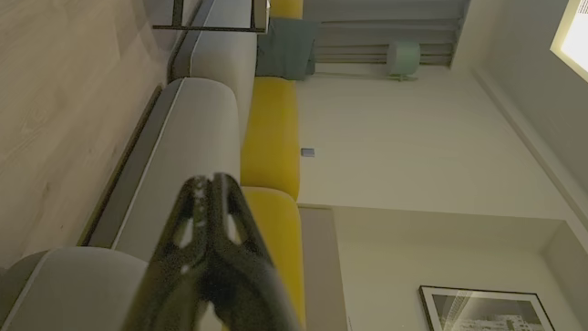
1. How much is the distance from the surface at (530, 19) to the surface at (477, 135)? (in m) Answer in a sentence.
The straight-line distance between the surface at (530, 19) and the surface at (477, 135) is 1.08 m.
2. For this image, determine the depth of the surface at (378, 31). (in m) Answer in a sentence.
The surface at (378, 31) is at a depth of 4.24 m.
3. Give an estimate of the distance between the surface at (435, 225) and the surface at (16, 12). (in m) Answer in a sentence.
Going straight from the surface at (435, 225) to the surface at (16, 12) covers 2.57 m.
